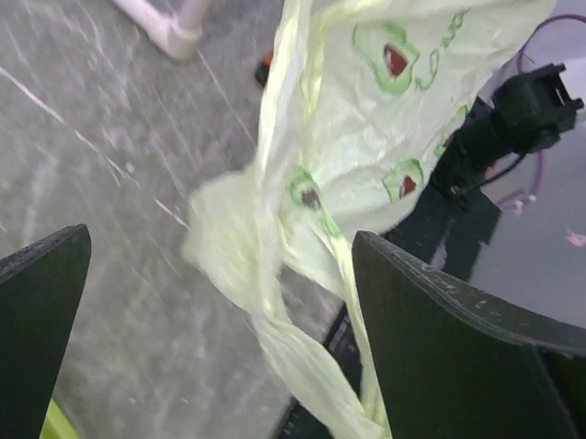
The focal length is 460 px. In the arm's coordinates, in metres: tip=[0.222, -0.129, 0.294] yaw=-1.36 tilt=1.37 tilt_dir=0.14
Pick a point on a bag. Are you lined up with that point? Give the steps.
Bag: at (418, 4)
Spot straight below the gripper: (121, 347)
Gap right in the picture ≈ 0.125 m
Gap up in the picture ≈ 0.173 m
Picture right, in the arm's axes = (cos(yaw), sin(yaw)) = (cos(-1.36), sin(-1.36)) = (0.209, -0.978)
Picture up, in the arm's axes = (-sin(yaw), cos(yaw)) = (0.978, 0.209)
Move = gap right × picture right + gap up × picture up = 0.125 × (0.209, -0.978) + 0.173 × (0.978, 0.209) = (0.195, -0.086) m
New position = tip + move = (0.222, -0.129) + (0.195, -0.086) = (0.417, -0.215) m
Length of the move = √(0.195² + (-0.086)²) = 0.213 m
Lined up (within 0.02 m)? 0.213 ≥ 0.02, so no
